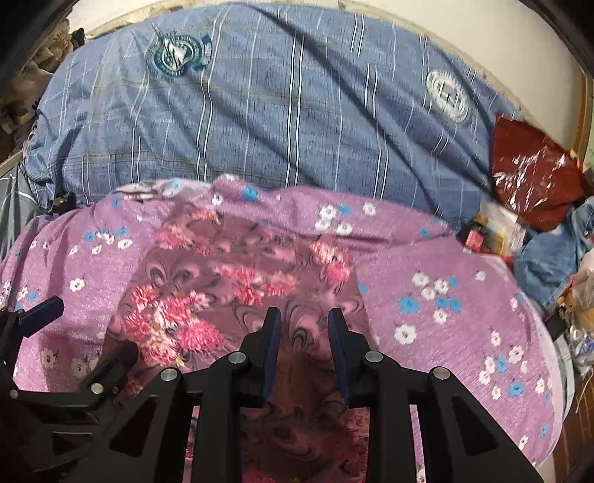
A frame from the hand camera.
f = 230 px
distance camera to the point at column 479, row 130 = 34.9 centimetres.
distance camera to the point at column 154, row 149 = 29.7 centimetres.
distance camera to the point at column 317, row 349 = 13.8 centimetres.
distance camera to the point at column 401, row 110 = 30.5 centimetres.
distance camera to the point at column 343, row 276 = 20.7 centimetres.
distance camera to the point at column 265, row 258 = 21.7 centimetres.
